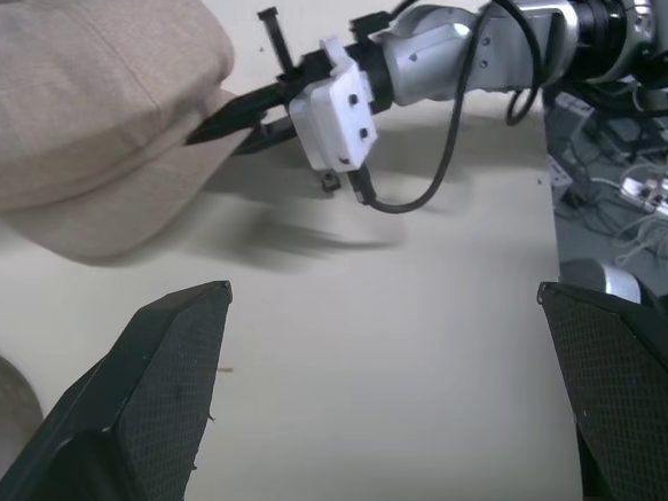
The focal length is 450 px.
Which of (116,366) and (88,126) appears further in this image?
(88,126)

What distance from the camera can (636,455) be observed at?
2.70 inches

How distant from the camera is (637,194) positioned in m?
1.210

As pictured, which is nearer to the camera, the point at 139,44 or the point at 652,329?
the point at 652,329

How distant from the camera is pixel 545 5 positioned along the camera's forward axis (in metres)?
0.277

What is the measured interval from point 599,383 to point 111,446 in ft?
0.262

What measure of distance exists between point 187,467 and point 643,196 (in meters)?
1.442

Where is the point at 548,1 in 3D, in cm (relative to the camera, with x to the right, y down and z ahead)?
(13.4, -15.6, 28.0)

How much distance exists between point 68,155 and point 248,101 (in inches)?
4.16

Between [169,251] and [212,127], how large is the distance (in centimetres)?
8.5

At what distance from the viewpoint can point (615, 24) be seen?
11.21 inches

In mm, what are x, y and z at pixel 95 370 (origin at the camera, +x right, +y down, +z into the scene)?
(-35, 18, 66)

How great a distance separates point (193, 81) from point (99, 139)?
63 millimetres

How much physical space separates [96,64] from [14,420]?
190mm

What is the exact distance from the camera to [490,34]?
0.277 m

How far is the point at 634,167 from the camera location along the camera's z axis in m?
1.255

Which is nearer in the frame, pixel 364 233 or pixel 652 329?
pixel 652 329

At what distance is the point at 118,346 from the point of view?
2.75 inches

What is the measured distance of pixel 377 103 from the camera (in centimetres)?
28.7

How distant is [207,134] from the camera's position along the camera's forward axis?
0.944 feet

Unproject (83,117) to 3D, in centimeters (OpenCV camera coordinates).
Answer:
(-13.4, -7.1, 24.4)
